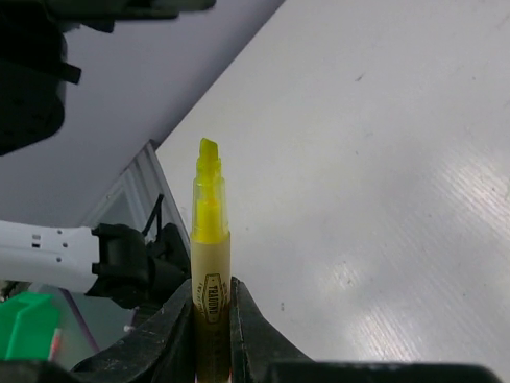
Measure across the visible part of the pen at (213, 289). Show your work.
True size: about 1.0 cm
Edges: (192, 289), (228, 289)
Size in pixels = 228 - 192 = 36 px
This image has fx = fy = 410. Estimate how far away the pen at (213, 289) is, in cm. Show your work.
Depth = focal length * true size / size in pixels = 410 * 1.0 / 36 = 11.4 cm
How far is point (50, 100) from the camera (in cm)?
24.4
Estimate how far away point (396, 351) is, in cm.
37.3
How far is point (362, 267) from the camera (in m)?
0.42
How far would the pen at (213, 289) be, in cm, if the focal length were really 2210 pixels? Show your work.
Depth = focal length * true size / size in pixels = 2210 * 1.0 / 36 = 61.4 cm
